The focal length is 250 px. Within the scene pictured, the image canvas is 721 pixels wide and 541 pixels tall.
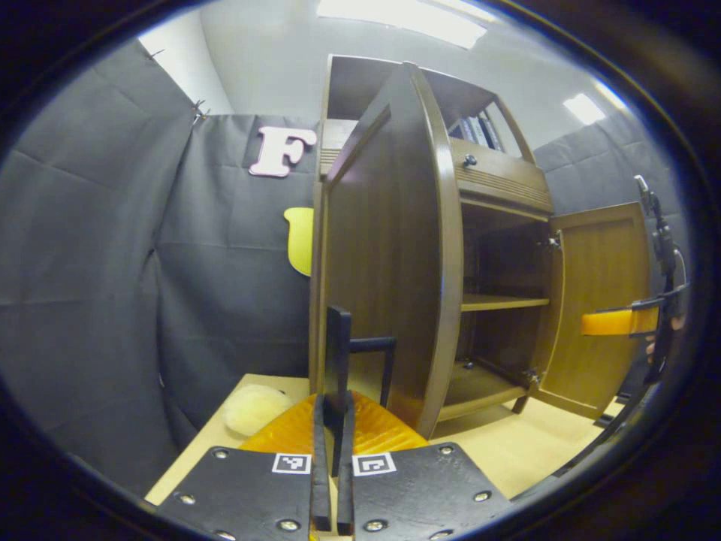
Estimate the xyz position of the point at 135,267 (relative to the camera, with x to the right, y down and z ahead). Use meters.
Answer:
(-0.761, -0.018, 0.552)

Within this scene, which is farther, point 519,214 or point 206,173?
point 206,173

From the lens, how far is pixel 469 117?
0.647 metres

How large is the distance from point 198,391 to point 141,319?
17.58 inches

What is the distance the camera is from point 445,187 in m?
0.118

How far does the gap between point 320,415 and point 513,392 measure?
681 mm

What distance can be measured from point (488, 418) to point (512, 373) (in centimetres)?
17.3

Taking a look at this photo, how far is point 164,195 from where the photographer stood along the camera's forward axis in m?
0.702

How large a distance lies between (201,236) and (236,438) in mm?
853

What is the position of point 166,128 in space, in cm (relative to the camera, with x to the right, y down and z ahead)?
(-85.4, -76.4, 63.2)

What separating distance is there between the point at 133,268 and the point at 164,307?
249 millimetres

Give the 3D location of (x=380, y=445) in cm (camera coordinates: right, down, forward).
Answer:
(1.1, 7.8, 7.1)

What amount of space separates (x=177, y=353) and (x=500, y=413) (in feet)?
3.997

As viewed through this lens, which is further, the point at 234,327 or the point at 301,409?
the point at 234,327

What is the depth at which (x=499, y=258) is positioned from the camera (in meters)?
0.728

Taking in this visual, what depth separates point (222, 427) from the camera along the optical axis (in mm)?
414

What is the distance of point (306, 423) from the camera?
3.54 inches

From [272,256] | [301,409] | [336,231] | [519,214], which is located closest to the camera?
[301,409]

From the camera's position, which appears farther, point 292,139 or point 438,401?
point 292,139

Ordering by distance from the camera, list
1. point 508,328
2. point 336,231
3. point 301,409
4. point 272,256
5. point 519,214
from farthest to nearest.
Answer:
point 272,256, point 508,328, point 519,214, point 336,231, point 301,409

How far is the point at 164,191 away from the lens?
704 millimetres

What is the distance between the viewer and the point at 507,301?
1.468ft

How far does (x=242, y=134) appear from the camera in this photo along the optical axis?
3.133 feet
